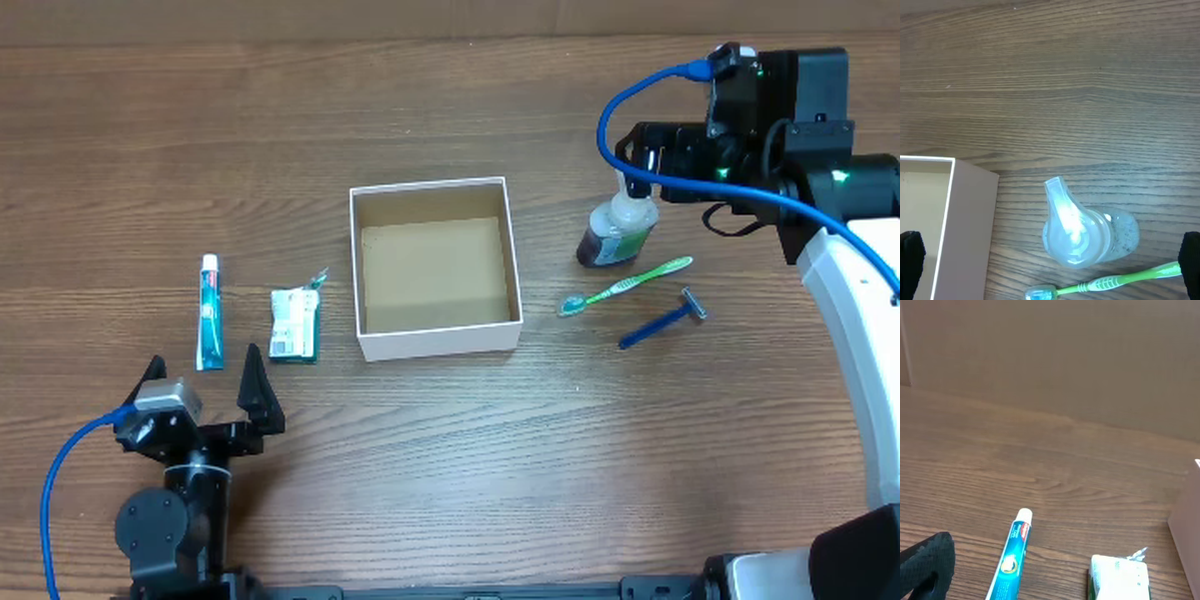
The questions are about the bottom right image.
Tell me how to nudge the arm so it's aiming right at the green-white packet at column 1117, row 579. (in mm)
Just 27 mm right and 143 mm down.

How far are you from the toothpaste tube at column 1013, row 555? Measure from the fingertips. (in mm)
About 193 mm from the toothpaste tube at column 1013, row 555.

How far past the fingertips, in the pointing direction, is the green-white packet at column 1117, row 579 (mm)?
Approx. 100 mm.

